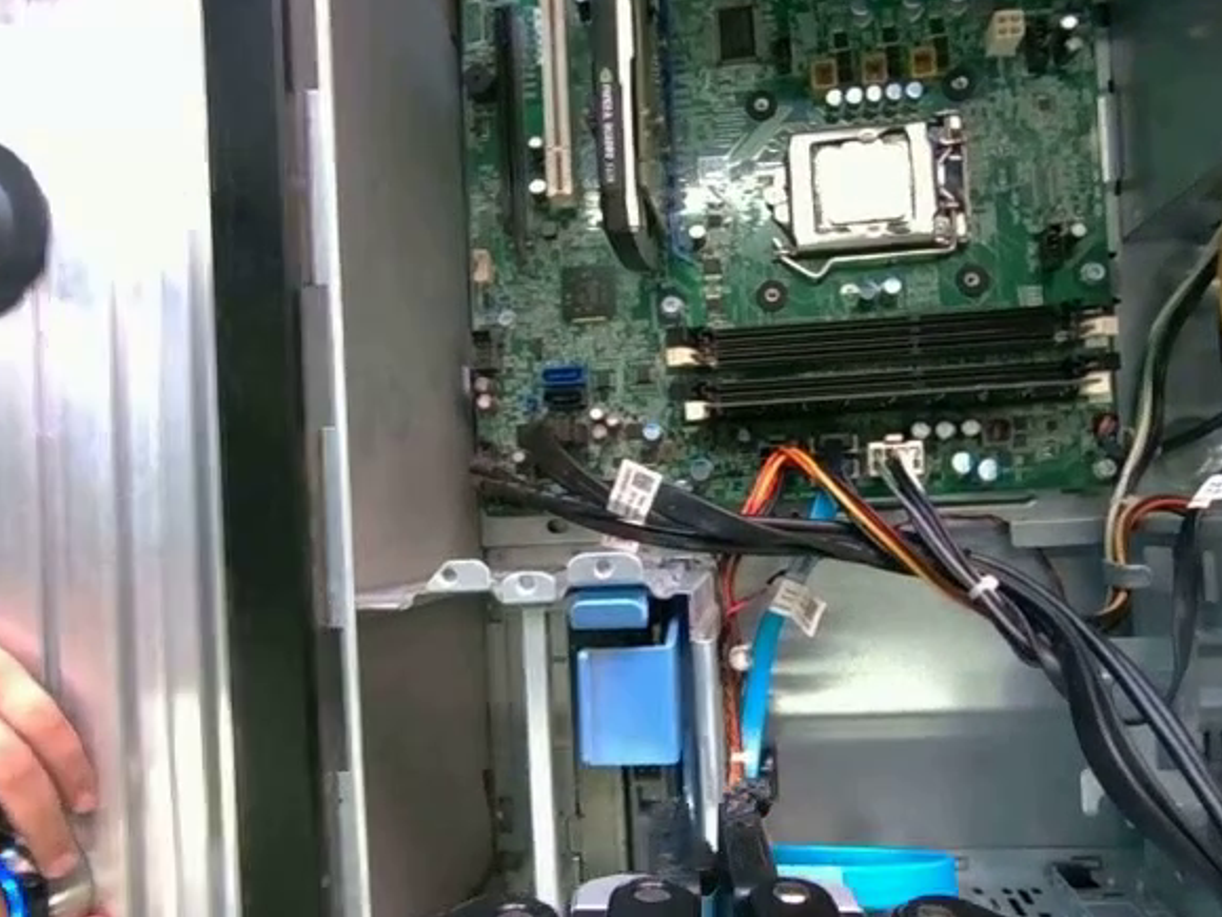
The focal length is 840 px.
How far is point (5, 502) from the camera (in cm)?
38.4
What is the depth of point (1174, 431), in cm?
31.0
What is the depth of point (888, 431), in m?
0.31
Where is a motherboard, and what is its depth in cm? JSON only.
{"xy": [807, 220], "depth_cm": 31.6}
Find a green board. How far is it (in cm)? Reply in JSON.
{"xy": [555, 300], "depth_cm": 33.2}
